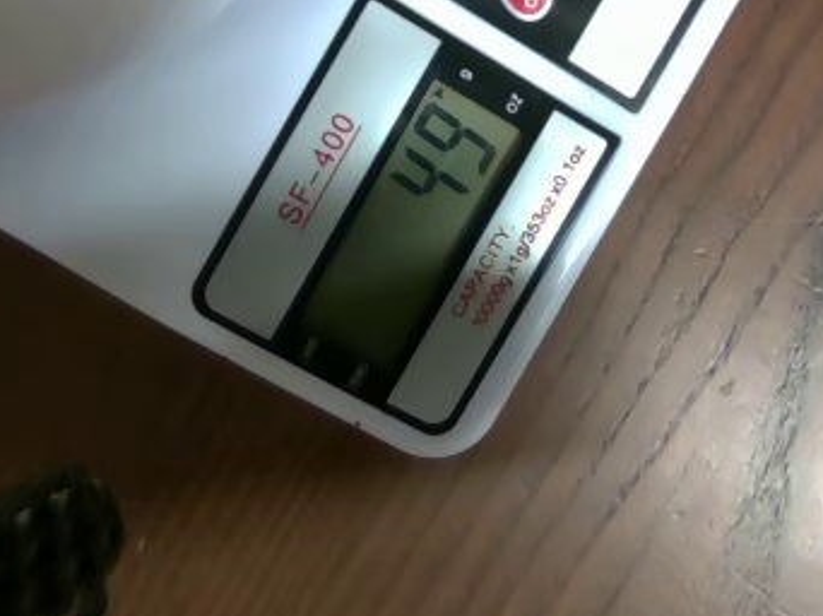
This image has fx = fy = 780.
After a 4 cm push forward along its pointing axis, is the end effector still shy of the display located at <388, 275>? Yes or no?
yes
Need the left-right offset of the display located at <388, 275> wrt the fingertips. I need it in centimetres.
1.8 cm left.
